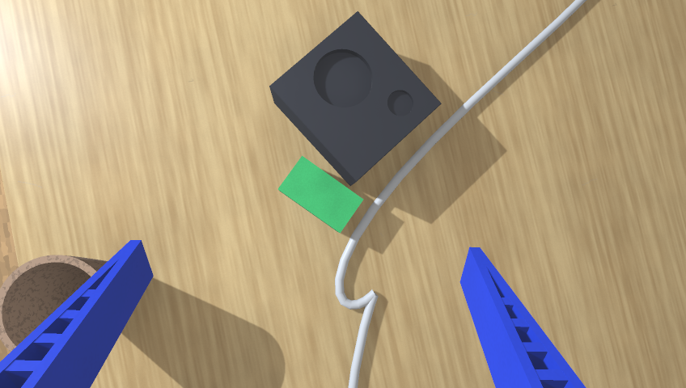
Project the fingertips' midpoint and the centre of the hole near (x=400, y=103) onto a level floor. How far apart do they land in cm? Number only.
11.4
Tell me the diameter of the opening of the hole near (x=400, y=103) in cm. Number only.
1.9
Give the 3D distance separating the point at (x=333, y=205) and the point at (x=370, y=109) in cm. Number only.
7.2
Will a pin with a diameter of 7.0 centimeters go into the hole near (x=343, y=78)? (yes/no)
no
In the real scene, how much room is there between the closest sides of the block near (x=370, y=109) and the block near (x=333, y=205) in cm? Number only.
0.5
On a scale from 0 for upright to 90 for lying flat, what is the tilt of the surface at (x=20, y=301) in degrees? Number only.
10
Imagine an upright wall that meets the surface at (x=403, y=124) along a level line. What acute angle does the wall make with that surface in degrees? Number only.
90
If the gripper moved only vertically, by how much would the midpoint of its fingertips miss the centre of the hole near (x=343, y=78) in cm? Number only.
11.3
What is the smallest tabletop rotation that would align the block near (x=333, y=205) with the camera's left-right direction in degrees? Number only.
35
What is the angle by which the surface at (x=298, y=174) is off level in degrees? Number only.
0
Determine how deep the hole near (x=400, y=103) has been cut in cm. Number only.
0.3
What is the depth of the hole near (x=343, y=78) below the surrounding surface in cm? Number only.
0.5
